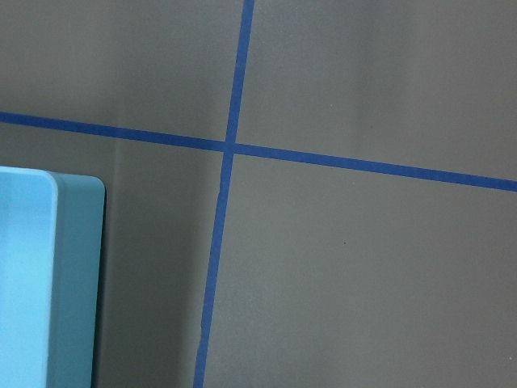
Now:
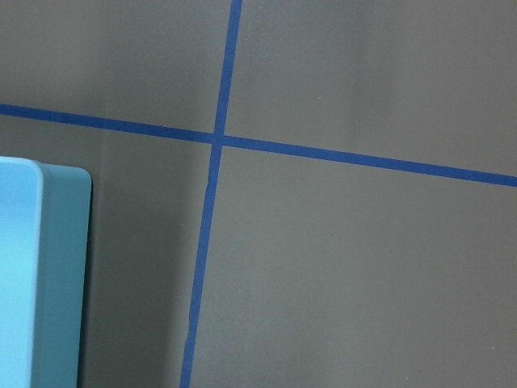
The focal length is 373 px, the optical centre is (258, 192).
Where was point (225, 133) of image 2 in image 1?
[237, 141]
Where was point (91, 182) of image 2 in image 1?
[105, 190]
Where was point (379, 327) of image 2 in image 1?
[392, 336]
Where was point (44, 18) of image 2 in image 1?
[58, 30]
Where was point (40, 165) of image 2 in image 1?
[55, 175]
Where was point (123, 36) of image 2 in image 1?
[136, 46]
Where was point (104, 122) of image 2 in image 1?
[117, 131]
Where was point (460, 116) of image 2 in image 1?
[474, 122]
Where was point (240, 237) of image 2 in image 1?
[252, 244]
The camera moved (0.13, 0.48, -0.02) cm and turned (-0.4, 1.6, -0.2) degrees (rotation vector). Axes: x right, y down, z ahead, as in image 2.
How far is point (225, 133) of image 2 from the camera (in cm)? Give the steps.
Match in image 1: (237, 141)
Lens distortion: small
Without the rotation = (237, 141) rotated by (0.4, -1.6, 0.2) degrees = (227, 138)
Disparity in y = 138 - 133 = 5 px, too small to triangulate
Estimated depth ≈ 36.9 cm
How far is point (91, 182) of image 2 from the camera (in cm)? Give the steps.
Match in image 1: (105, 190)
Lens distortion: small
Without the rotation = (105, 190) rotated by (0.4, -1.6, 0.2) degrees = (93, 187)
Disparity in y = 187 - 182 = 5 px, too small to triangulate
Estimated depth ≈ 36.9 cm
